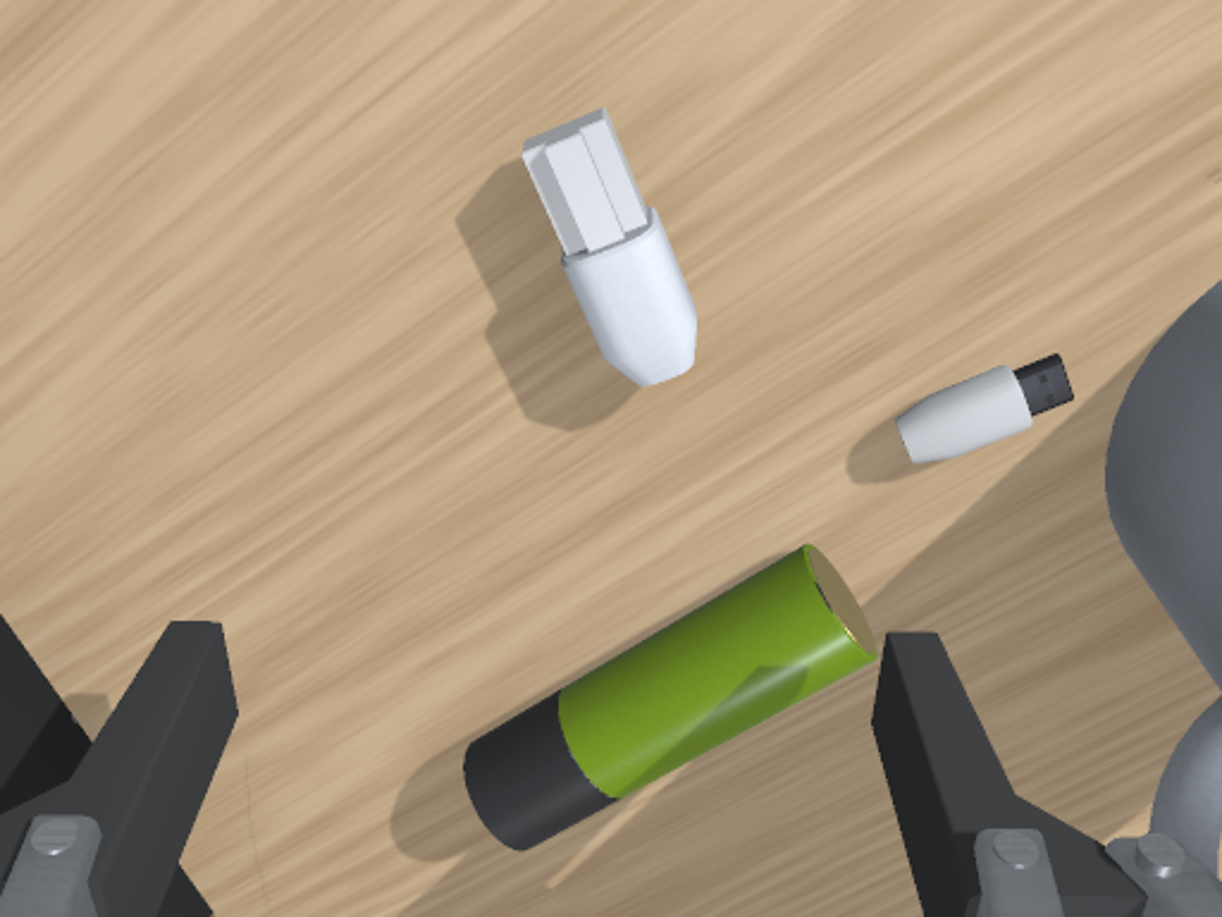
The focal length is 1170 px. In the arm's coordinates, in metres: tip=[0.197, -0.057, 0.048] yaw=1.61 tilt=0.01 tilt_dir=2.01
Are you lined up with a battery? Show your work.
Battery: at (669, 700)
Going straight down, the gripper lands at: (563, 534)
Error right in the picture: about 0.017 m
Error up in the picture: about -0.019 m
Picture right, in the arm's axes = (cos(yaw), sin(yaw)) = (cos(1.61), sin(1.61)) = (-0.039, 0.999)
Picture up, in the arm's axes = (-sin(yaw), cos(yaw)) = (-0.999, -0.039)
Move = error right * picture right + error up * picture up = 0.017 * (-0.039, 0.999) + (-0.019) * (-0.999, -0.039) = (0.018, 0.018) m
Goal = tip + move = (0.197, -0.057) + (0.018, 0.018) = (0.215, -0.039) m
Distance to move = sqrt(0.018^2 + 0.018^2) = 0.025 m
Lined up (within 0.02 m)? 0.025 >= 0.02, so no
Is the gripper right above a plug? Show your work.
Plug: at (614, 249)
Going straight down, the gripper lands at: (563, 534)
Error right in the picture: about 0.007 m
Error up in the picture: about 0.054 m
Picture right, in the arm's axes = (cos(yaw), sin(yaw)) = (cos(1.61), sin(1.61)) = (-0.039, 0.999)
Picture up, in the arm's axes = (-sin(yaw), cos(yaw)) = (-0.999, -0.039)
Move = error right * picture right + error up * picture up = 0.007 * (-0.039, 0.999) + 0.054 * (-0.999, -0.039) = (-0.054, 0.005) m
Goal = tip + move = (0.197, -0.057) + (-0.054, 0.005) = (0.143, -0.052) m
Distance to move = sqrt((-0.054)^2 + 0.005^2) = 0.054 m
Lined up (within 0.02 m)? 0.054 >= 0.02, so no
